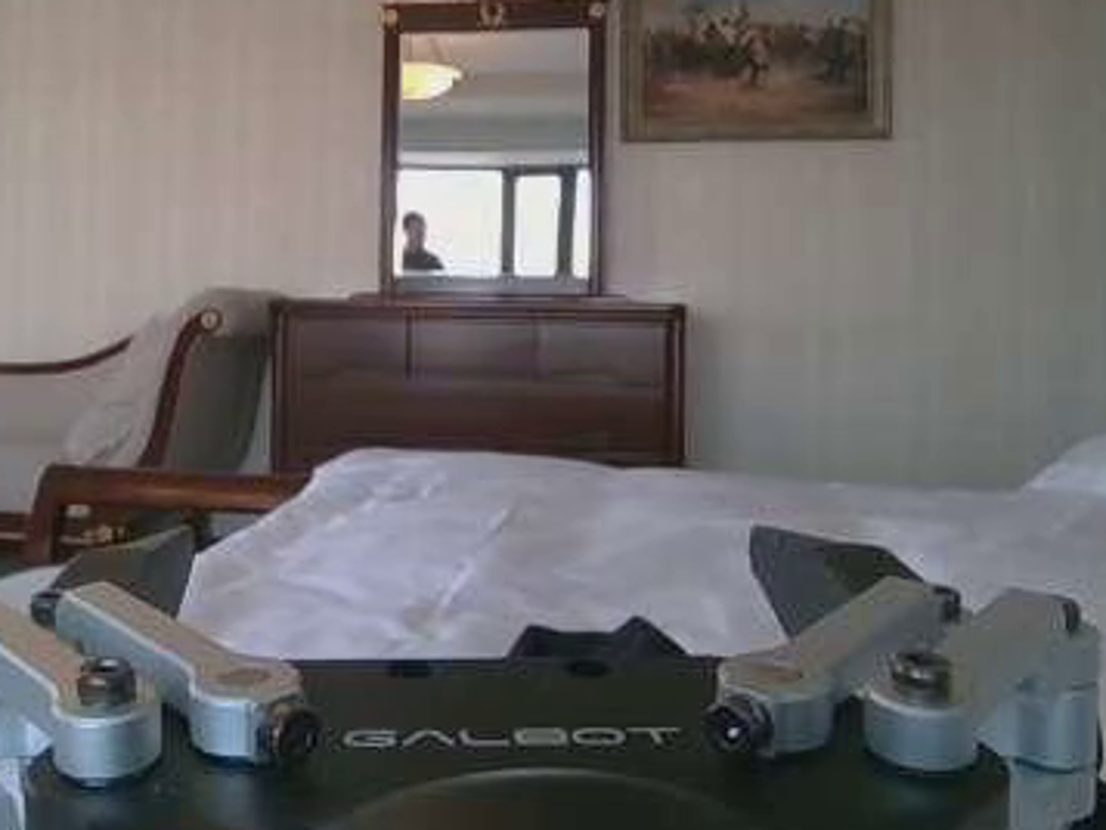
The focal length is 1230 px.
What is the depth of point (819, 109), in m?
3.612
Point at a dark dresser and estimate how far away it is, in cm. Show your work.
Pixel: (571, 379)
Edges: (274, 384), (683, 384)
Size in pixels = 683 - 274 = 409 px
Actual size ≈ 111.3 cm
Depth = focal length × actual size / size in pixels = 1230 × 111.3 / 409 = 334.7 cm
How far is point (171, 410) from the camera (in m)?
3.200
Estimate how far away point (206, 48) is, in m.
3.964
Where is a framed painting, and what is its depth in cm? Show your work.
Pixel: (751, 41)
Edges: (624, 42), (887, 38)
Size in pixels = √((887 - 624)² + (42 - 38)²) = 263 px
Actual size ≈ 76.7 cm
Depth = focal length × actual size / size in pixels = 1230 × 76.7 / 263 = 358.7 cm
